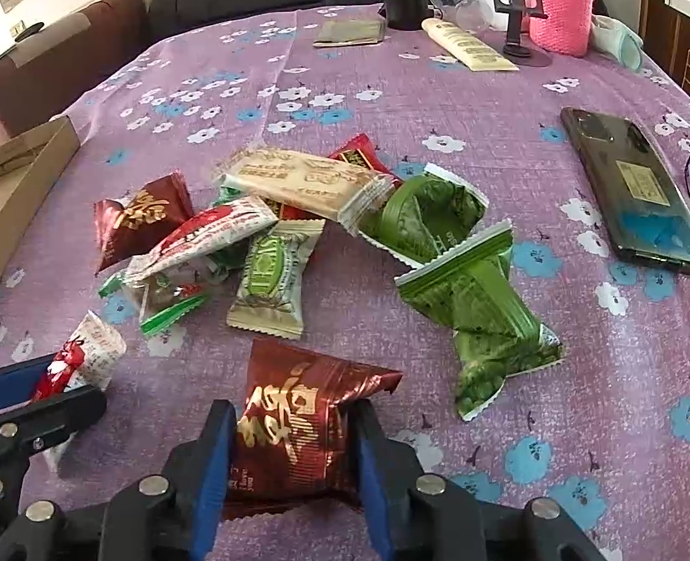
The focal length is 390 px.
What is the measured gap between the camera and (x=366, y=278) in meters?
0.17

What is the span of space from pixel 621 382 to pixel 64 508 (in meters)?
0.24

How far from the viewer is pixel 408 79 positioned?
0.31m

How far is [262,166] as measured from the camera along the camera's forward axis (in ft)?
0.64

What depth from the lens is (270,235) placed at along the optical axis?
166 millimetres

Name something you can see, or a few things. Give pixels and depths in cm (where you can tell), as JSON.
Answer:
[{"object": "tube", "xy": [468, 44], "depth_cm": 33.1}, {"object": "phone stand", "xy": [514, 7]}, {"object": "dark red foil packet", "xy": [294, 418], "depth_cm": 10.3}, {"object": "notebook", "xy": [349, 32], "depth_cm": 42.3}]

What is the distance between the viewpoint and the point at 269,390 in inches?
4.28

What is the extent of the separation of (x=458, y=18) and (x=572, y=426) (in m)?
0.50

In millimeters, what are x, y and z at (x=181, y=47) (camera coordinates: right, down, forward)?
(-261, -405, 534)

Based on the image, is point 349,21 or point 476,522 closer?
point 476,522

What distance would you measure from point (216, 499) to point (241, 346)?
0.09 m

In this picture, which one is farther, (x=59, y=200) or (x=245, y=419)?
(x=59, y=200)

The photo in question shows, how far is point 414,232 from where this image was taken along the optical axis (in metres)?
0.15

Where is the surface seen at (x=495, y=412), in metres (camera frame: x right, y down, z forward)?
(0.056, 0.046, 0.128)

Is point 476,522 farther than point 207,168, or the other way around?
point 207,168

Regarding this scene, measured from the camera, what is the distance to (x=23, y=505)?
0.11 m

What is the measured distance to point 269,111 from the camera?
29.9 centimetres

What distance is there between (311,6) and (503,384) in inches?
59.22
